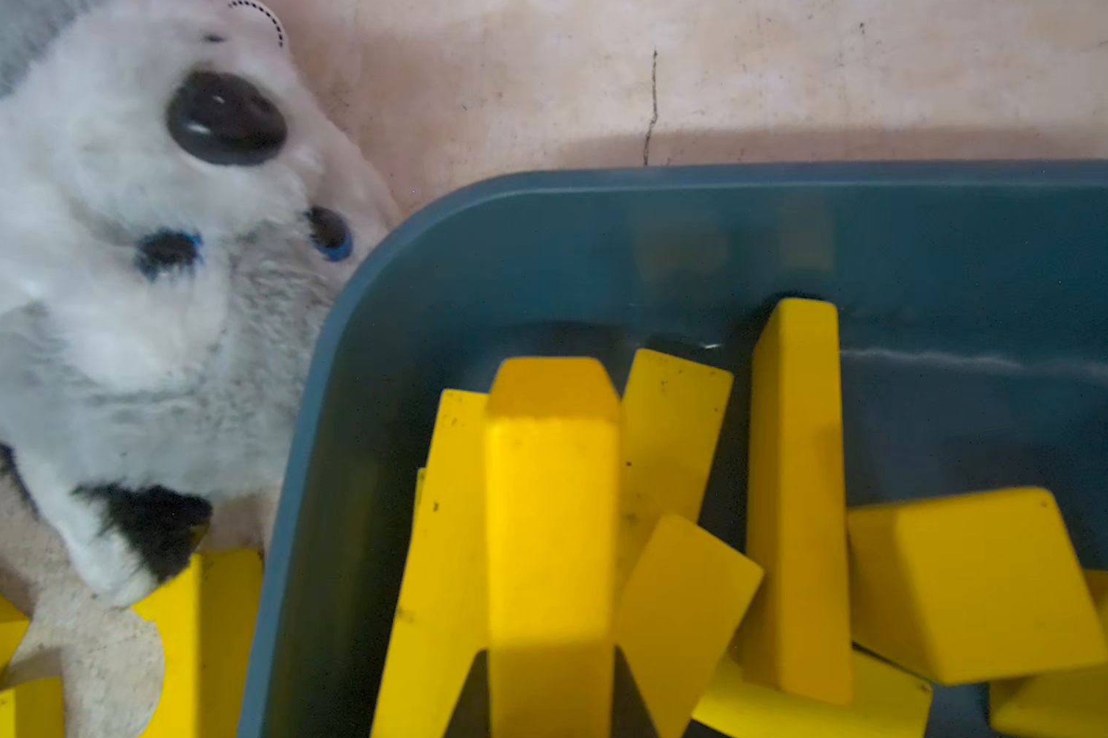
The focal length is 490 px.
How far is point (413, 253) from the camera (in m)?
0.121
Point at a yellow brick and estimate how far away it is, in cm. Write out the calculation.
Position in the image: (796, 643)
Edge pixels: (781, 301), (797, 694)
Size in the image = √((797 − 781)² + (694 − 301)²) = 393 px
Physical size ≈ 8.9 cm
Depth = focal length × physical size ÷ size in the image = 490 × 8.9 ÷ 393 = 11.1 cm
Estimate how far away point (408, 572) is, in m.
0.118
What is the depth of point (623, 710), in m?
0.078
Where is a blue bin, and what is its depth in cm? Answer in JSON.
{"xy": [1036, 294], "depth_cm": 12.5}
